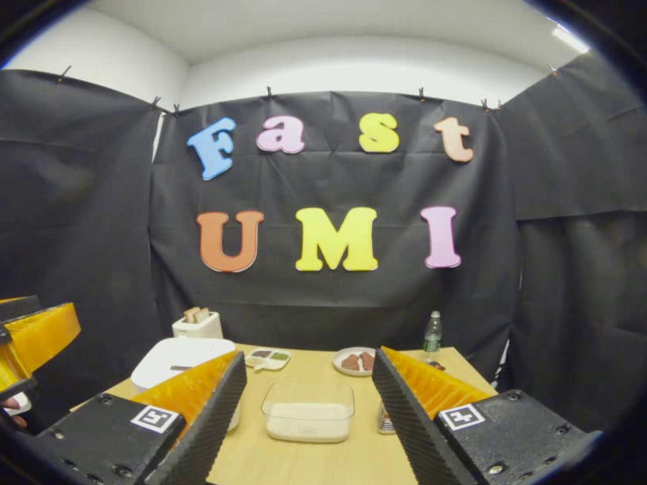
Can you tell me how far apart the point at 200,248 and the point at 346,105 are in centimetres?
114.7

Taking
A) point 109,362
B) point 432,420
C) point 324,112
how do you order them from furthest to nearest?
point 324,112, point 109,362, point 432,420

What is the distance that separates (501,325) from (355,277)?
84.9cm

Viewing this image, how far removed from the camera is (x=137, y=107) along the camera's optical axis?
0.95 metres

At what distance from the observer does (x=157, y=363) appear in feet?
1.51

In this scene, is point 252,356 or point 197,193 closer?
point 252,356

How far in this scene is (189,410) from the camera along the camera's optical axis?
7.0 centimetres

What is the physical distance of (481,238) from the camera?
111.7cm

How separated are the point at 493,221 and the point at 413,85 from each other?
1.05 metres

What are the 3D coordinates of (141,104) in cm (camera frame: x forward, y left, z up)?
(96.4, 99.3, 90.9)

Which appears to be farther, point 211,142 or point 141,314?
point 211,142

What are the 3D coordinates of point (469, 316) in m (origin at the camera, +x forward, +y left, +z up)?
(1.065, -0.721, -0.393)

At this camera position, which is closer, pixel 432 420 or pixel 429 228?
pixel 432 420

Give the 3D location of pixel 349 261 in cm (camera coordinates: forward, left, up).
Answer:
(113.5, -11.8, -9.6)

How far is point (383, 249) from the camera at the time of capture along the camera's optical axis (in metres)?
1.14

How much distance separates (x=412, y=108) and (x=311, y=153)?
69.9 cm

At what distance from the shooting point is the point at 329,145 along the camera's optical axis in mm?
1202

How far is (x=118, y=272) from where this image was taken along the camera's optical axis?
89.6 centimetres

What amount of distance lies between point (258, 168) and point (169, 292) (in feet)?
2.69

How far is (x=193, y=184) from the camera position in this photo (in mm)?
1150

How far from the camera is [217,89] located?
1370 mm

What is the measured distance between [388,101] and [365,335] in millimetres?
1415

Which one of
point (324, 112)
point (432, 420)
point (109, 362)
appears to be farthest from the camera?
point (324, 112)
